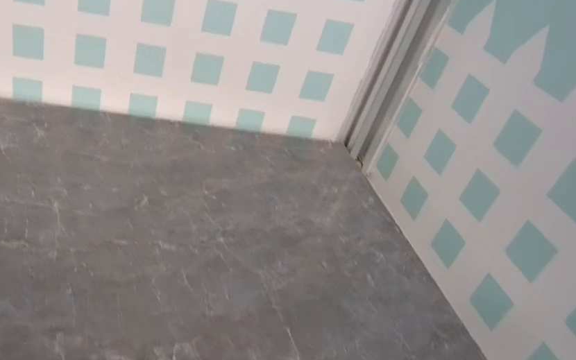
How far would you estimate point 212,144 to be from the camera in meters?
0.437

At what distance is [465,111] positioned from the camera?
45.5 cm

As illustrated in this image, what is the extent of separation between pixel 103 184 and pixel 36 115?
0.348 feet

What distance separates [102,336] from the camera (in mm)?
241

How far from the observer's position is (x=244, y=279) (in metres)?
0.318

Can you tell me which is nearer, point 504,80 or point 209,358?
point 209,358

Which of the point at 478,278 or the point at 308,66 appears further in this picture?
the point at 308,66

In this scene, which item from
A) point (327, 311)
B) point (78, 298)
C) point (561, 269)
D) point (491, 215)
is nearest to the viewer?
point (78, 298)

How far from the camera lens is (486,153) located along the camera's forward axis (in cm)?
43.2

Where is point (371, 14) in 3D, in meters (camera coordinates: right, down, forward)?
(0.073, -0.151, 0.502)

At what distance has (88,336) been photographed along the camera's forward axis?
23.7 centimetres

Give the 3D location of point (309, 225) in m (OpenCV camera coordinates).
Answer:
(0.012, 0.034, 0.391)

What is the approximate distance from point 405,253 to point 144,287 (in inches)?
8.51

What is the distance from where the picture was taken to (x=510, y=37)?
0.423 meters

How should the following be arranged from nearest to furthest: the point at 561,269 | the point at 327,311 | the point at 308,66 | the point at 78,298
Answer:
1. the point at 78,298
2. the point at 327,311
3. the point at 561,269
4. the point at 308,66

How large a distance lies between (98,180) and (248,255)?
127mm

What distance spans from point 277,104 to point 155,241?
0.837 ft

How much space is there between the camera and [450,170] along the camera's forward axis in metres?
0.464

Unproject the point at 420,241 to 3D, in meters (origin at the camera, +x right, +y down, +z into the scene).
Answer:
(0.114, 0.054, 0.488)

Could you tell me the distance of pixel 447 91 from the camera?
0.476m

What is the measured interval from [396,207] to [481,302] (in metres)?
0.129

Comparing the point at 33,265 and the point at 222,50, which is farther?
the point at 222,50

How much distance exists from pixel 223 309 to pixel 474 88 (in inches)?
11.25
